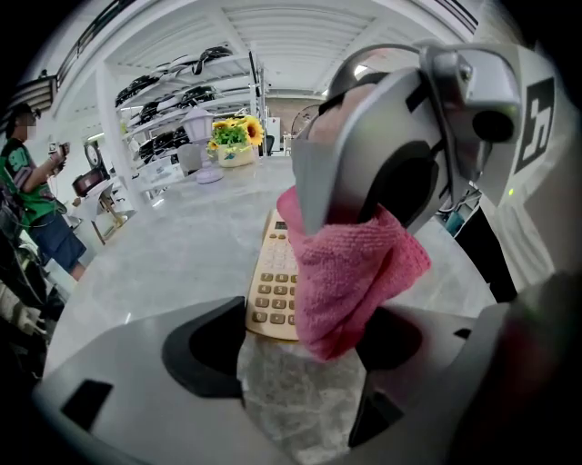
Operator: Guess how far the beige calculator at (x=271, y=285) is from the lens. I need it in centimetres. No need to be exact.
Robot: 10 centimetres or so.
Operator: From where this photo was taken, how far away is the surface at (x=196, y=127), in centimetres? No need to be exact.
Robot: 23 centimetres.
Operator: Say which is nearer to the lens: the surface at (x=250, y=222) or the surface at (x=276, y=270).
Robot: Going with the surface at (x=276, y=270).
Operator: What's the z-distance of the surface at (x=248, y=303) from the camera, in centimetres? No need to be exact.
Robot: Approximately 9 centimetres.
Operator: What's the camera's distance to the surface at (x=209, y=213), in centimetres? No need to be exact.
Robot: Depth: 21 centimetres.
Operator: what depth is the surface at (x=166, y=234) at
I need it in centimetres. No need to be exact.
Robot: Somewhere near 17 centimetres.
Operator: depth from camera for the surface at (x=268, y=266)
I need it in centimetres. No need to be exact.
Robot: I'd say 12 centimetres.
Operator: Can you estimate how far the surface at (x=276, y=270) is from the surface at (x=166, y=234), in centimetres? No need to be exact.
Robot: My estimate is 19 centimetres.
